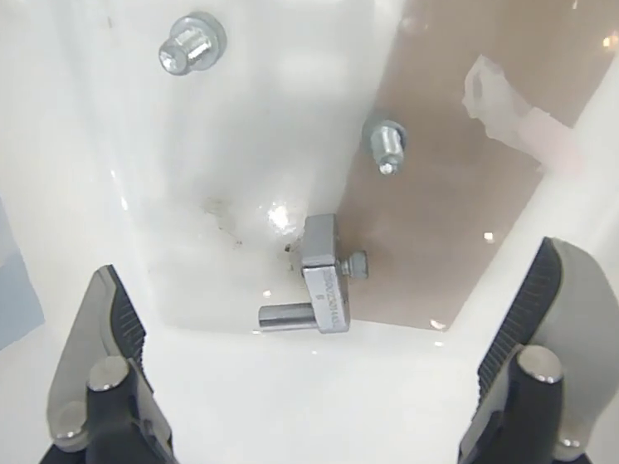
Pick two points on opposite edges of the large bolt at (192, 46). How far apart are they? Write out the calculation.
Actual span: about 1.4 cm
Edges: (180, 18), (202, 70)
Span in pixels = sqrt((202 - 180)^2 + (70 - 18)^2) = 56 px
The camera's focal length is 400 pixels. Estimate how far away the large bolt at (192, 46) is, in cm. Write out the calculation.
Distance from the camera = focal length * actual span / span in pixels = 400 * 1.4 / 56 = 10.0 cm
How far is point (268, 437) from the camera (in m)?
0.248
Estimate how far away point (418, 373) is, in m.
0.201
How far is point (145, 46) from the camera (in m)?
0.104
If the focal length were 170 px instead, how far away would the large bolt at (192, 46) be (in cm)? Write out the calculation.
Distance from the camera = focal length * actual span / span in pixels = 170 * 1.4 / 56 = 4.2 cm
